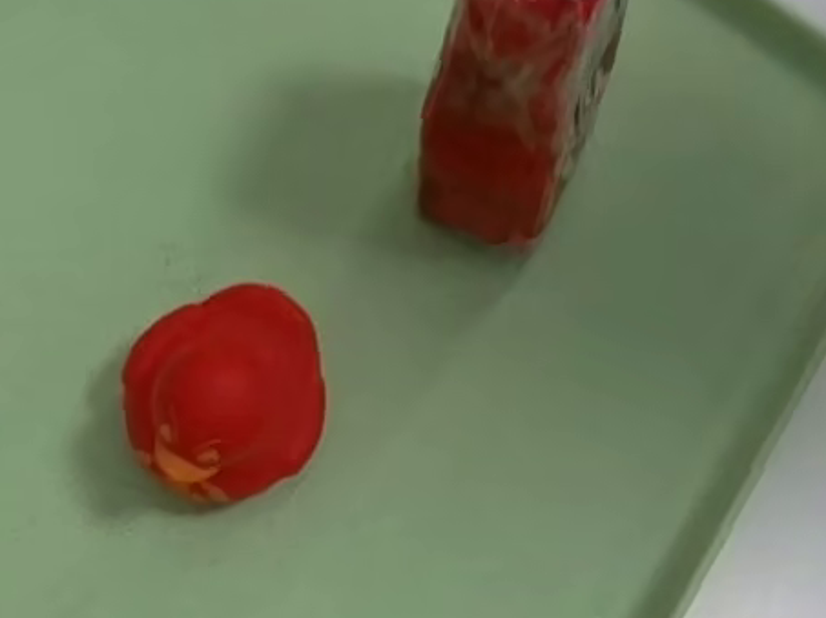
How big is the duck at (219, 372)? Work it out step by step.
Real size ≈ 4.7 cm
Endpoints: (208, 295), (239, 501)
Size in pixels = √((239 - 208)² + (501 - 295)²) = 208 px
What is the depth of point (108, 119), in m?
0.300
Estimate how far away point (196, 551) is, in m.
0.269
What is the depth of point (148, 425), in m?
0.254
